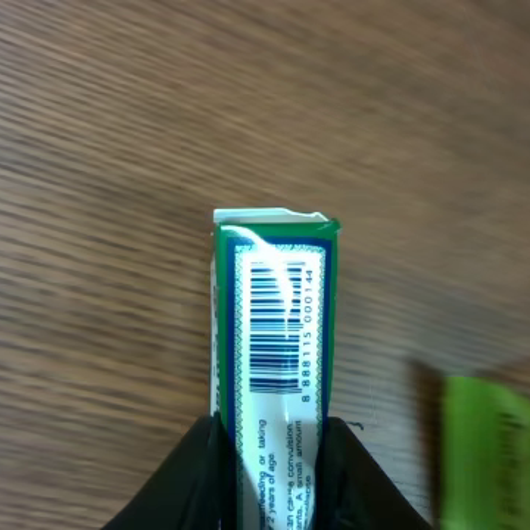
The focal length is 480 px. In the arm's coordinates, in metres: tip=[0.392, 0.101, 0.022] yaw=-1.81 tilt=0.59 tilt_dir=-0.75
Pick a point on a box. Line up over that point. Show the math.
Box: at (273, 336)
Going straight down, the gripper lands at: (269, 439)
Error right in the image ≈ -0.005 m
Error up in the image ≈ 0.022 m
Image right, in the arm's axes = (cos(yaw), sin(yaw)) = (cos(-1.81), sin(-1.81)) = (-0.237, -0.972)
Image up, in the arm's axes = (-sin(yaw), cos(yaw)) = (0.972, -0.237)
Move = error right × image right + error up × image up = -0.005 × (-0.237, -0.972) + 0.022 × (0.972, -0.237) = (0.023, 0.000) m
Goal = tip + move = (0.392, 0.101) + (0.023, 0.000) = (0.415, 0.101) m
Length of the move = √(0.023² + 0.000²) = 0.023 m
Already lined up (within 0.02 m)? 0.023 ≥ 0.02, so no
